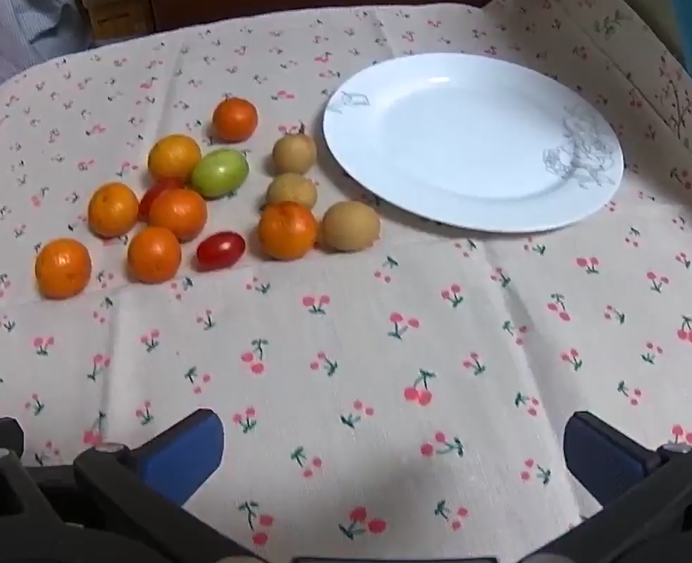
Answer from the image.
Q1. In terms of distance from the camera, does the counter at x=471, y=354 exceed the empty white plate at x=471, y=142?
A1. no

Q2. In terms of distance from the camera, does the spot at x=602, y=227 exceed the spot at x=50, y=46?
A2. no

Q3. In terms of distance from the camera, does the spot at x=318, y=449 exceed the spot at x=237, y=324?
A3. no

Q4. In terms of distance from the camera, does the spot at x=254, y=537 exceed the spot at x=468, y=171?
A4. no

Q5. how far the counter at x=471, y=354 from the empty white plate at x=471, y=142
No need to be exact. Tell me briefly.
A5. That's roughly 0.17 metres.

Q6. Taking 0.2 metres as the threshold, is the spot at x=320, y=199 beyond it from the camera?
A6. yes

